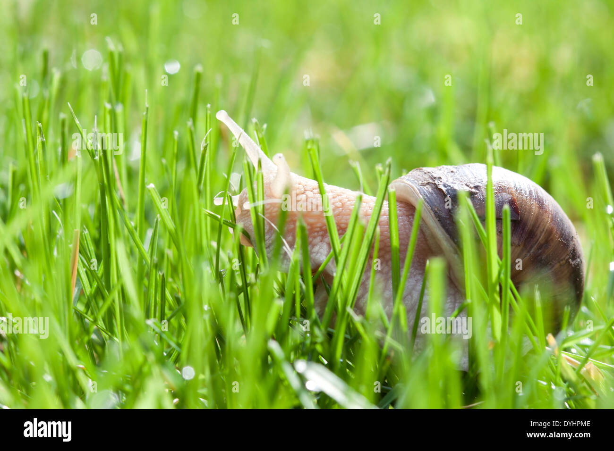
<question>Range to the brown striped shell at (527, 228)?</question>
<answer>14.0 centimetres</answer>
